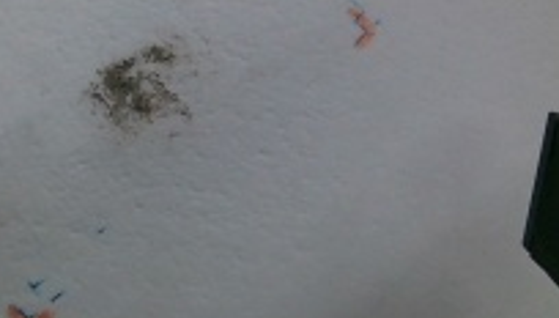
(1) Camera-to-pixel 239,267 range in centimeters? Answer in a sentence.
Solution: I'd estimate 12.1 centimetres.
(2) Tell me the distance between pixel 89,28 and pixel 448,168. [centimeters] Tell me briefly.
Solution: ~8.6 centimetres
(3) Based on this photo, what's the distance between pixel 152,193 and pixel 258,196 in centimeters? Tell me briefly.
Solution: approx 2.2 centimetres
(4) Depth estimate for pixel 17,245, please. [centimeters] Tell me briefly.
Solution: 11.3 centimetres or so.
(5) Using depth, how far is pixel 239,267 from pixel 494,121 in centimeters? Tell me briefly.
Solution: Close to 6.7 centimetres.
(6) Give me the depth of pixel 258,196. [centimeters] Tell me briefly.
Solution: Somewhere near 12.6 centimetres.
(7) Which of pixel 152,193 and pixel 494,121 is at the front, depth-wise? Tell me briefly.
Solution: Closer: pixel 152,193
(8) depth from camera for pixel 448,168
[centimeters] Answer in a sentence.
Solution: Pixel 448,168 sits about 13.6 centimetres away.
